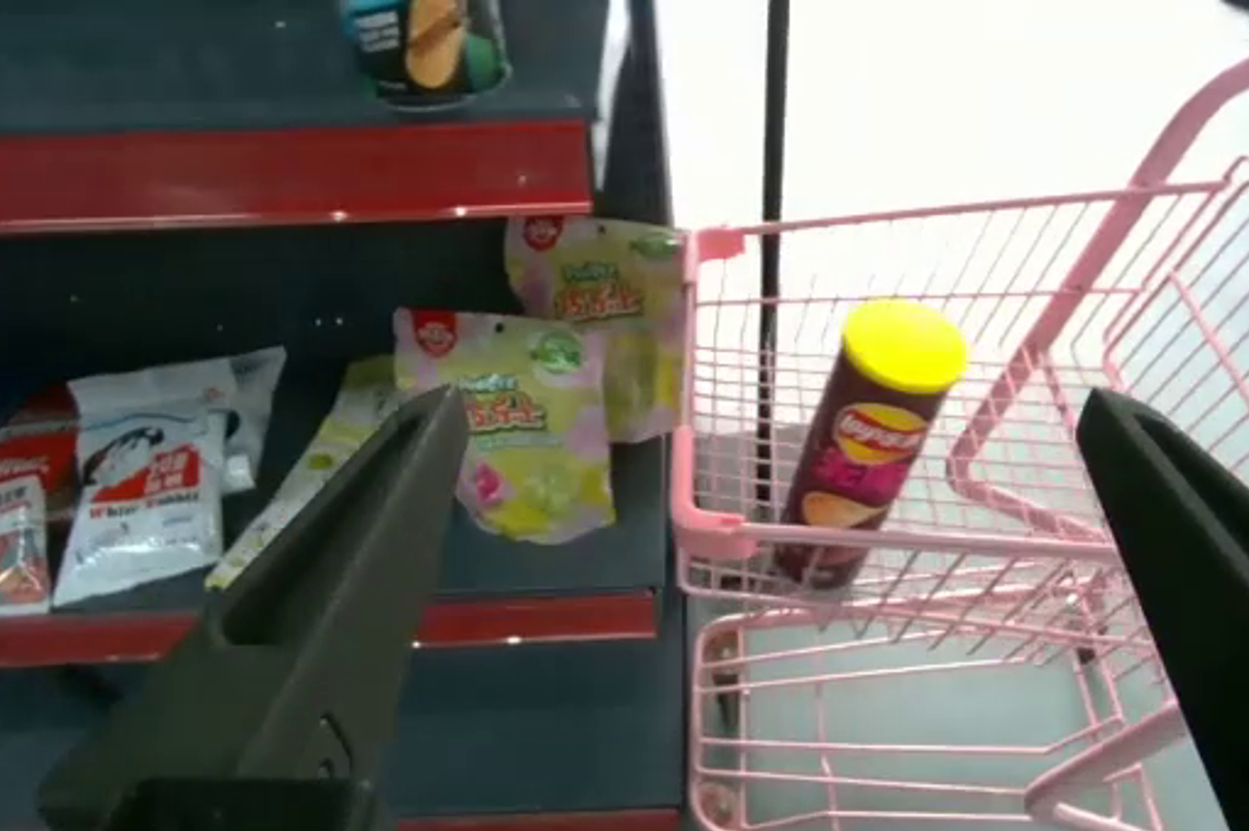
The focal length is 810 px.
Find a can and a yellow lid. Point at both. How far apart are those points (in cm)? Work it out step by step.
Can: pixel (426, 40), depth ~ 33.0 cm
Yellow lid: pixel (903, 345), depth ~ 42.6 cm
Gap across the image ~ 24.5 cm
Depth gap = 42.6 - 33.0 = 9.6 cm
Straight-line distance = sqrt(gap across the image**2 + depth gap**2) = sqrt(24.5**2 + 9.6**2) = 26.3 cm
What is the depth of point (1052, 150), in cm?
219.8
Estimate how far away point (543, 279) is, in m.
0.710
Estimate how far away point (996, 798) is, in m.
1.025
